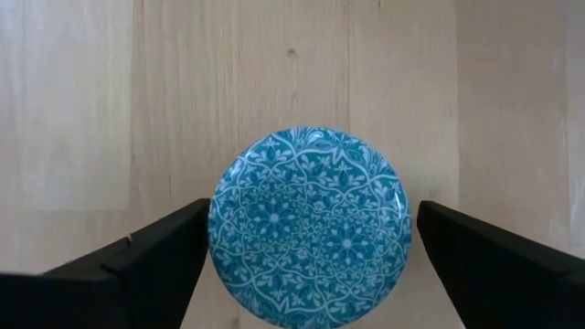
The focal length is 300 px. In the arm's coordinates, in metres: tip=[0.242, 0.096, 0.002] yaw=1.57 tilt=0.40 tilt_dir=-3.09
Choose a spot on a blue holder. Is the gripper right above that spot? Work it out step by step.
Blue holder: at (311, 227)
Where the gripper would land: (320, 215)
Offset right in the image ~ -0.004 m
Offset up in the image ~ 0.000 m
Image right, in the arm's axes = (cos(yaw), sin(yaw)) = (cos(1.57), sin(1.57)) = (0.001, 1.000)
Image up, in the arm's axes = (-sin(yaw), cos(yaw)) = (-1.000, 0.001)
Move = offset right * image right + offset up * image up = -0.004 * (0.001, 1.000) + 0.000 * (-1.000, 0.001) = (0.000, -0.004) m
New position = tip + move = (0.242, 0.096) + (0.000, -0.004) = (0.242, 0.092) m
Distance to move = sqrt(0.000**2 + (-0.004)**2) = 0.004 m
Lined up (within 0.02 m)? 0.004 < 0.02, so yes
